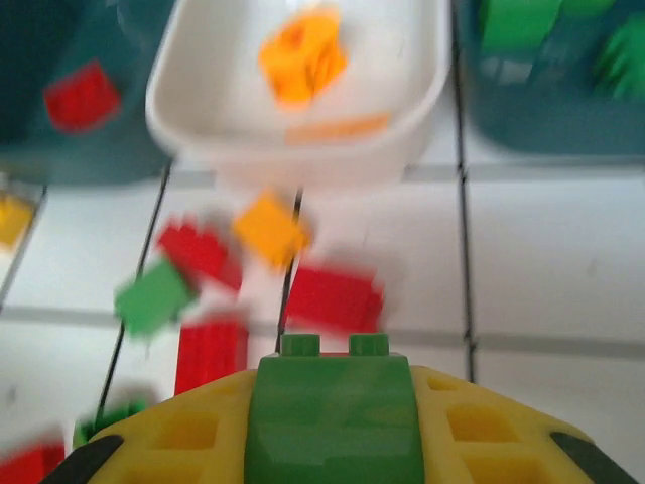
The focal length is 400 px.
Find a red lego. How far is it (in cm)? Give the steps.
Position in the image: (214, 343)
Opposite edges: (178, 361), (247, 335)
Size in pixels = sqrt((247 - 178)**2 + (361 - 335)**2) = 74 px
True size ~ 3.7 cm
Distance = focal length * true size / size in pixels = 400 * 3.7 / 74 = 20.0 cm
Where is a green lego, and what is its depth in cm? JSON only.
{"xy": [333, 418], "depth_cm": 6.2}
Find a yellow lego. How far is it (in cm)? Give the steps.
Position in the image: (269, 229)
Opposite edges: (249, 208), (294, 254)
Size in pixels = sqrt((294 - 249)**2 + (254 - 208)**2) = 64 px
True size ~ 4.0 cm
Distance = focal length * true size / size in pixels = 400 * 4.0 / 64 = 25.0 cm
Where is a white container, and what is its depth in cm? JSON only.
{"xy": [214, 113], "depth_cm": 27.8}
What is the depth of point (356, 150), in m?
0.188
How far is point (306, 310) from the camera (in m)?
0.190
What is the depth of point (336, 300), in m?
0.190
